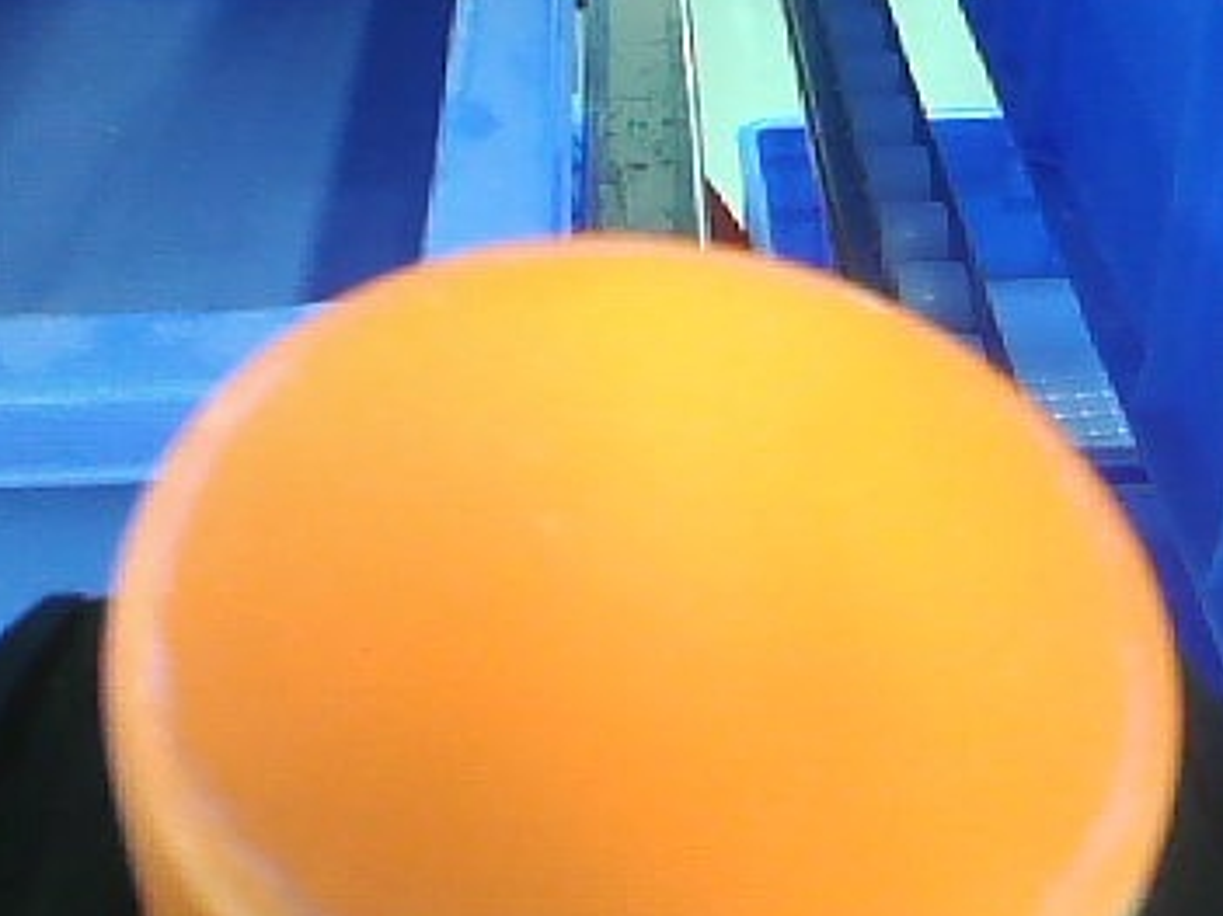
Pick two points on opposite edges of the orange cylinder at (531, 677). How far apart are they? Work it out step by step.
True size ≈ 4.6 cm
Edges: (102, 677), (1175, 677)
Size in the image = 1175 - 102 = 1073 px
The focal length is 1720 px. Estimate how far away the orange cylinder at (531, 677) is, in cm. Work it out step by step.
Depth = focal length × true size / size in the image = 1720 × 4.6 / 1073 = 7.4 cm
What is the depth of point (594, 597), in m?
0.074
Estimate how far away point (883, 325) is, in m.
0.088
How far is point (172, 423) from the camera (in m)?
0.206
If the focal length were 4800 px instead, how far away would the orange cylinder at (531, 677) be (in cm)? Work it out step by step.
Depth = focal length × true size / size in the image = 4800 × 4.6 / 1073 = 20.6 cm
